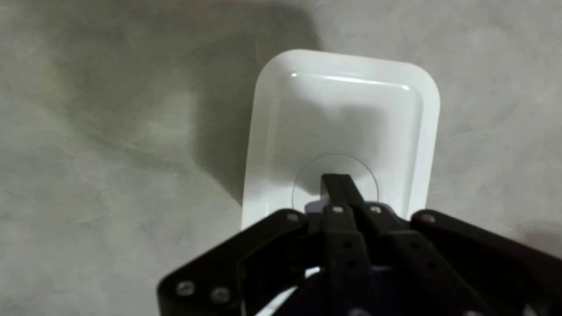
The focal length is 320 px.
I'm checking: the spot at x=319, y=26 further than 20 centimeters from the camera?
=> Yes
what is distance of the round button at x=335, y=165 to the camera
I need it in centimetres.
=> 18.2 centimeters
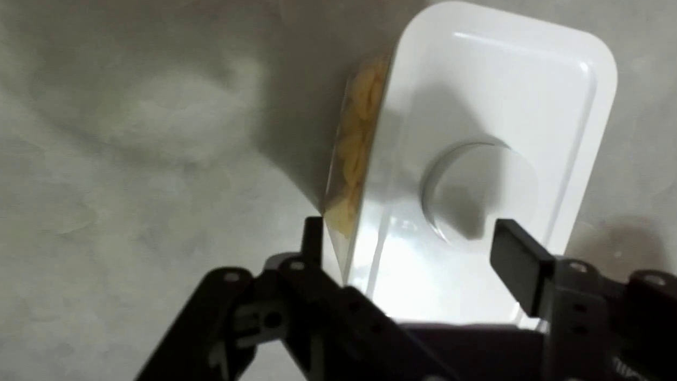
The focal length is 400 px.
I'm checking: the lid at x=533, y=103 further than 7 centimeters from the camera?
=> Yes
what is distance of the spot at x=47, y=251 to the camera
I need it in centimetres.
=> 33.1 centimeters
